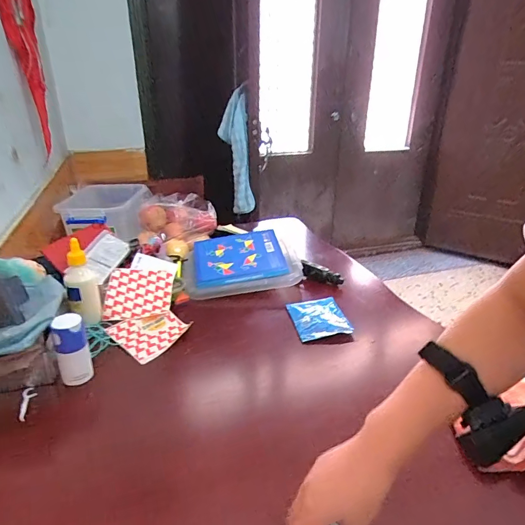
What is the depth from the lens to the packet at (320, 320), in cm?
82.0
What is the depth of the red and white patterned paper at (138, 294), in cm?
83.1
